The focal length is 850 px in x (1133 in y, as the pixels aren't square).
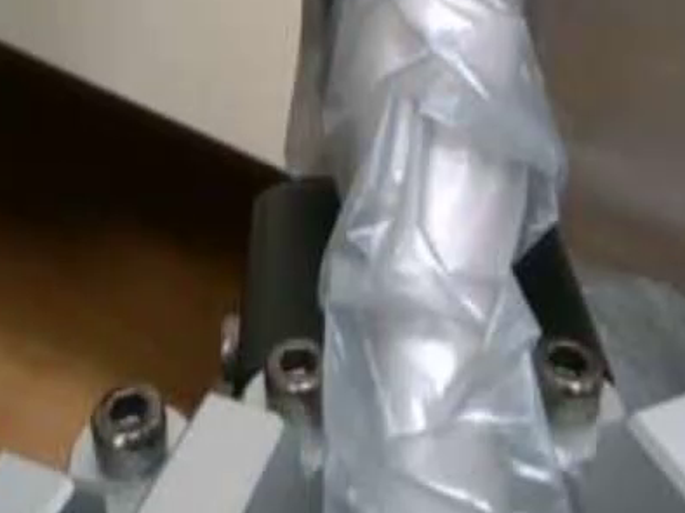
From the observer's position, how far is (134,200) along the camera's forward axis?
61.1 centimetres

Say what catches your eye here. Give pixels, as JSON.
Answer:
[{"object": "bag", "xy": [435, 256]}]

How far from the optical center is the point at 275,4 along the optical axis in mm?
295

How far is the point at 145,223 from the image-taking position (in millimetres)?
601

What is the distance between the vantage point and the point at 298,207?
12.3 centimetres

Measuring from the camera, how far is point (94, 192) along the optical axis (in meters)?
0.60
